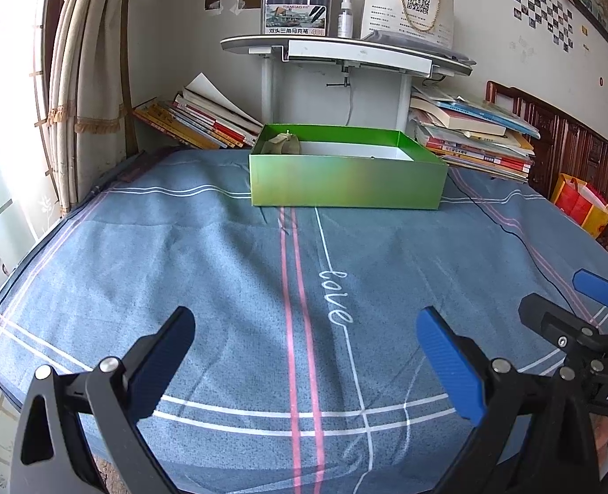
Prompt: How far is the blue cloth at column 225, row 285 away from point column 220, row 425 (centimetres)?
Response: Approximately 13.0 cm.

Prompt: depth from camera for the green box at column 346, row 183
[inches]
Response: The camera is 13.4 in from the green box at column 346, row 183.

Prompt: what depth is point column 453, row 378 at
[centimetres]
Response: That's 7.5 cm.

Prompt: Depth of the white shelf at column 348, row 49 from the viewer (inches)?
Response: It's about 13.4 in away.

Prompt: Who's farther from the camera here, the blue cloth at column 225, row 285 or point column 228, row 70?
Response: It would be point column 228, row 70.

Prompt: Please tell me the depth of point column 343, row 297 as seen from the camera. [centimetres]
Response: Depth: 23.7 cm.

